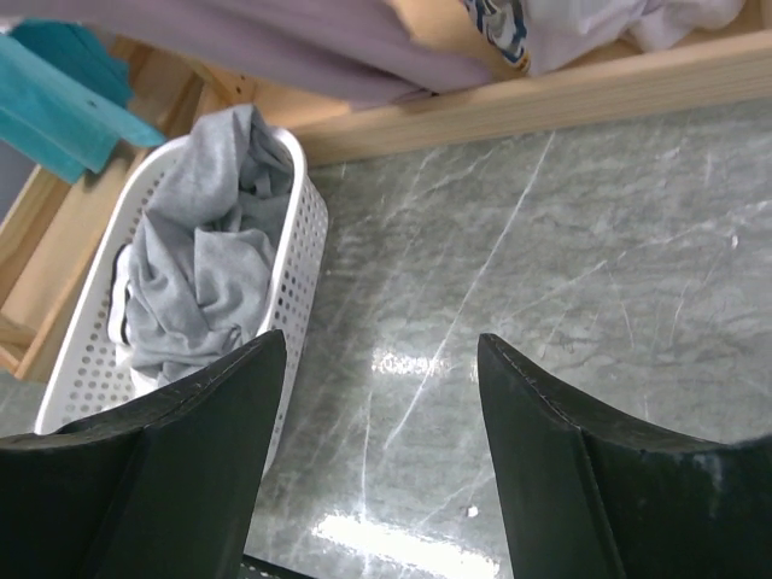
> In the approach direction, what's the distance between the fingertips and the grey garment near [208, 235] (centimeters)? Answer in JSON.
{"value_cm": 19.2}
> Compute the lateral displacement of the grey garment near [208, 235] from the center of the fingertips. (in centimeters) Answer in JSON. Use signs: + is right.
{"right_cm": -14.7}
